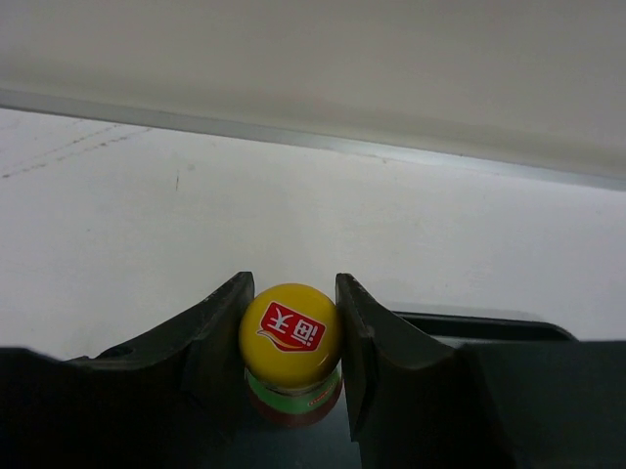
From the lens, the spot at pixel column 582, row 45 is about 307 millimetres away.
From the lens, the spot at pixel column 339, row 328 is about 119 millimetres away.
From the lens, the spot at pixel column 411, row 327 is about 90 millimetres away.
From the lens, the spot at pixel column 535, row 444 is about 29 millimetres away.
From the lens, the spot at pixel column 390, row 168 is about 428 millimetres away.
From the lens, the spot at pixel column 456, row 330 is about 349 millimetres away.
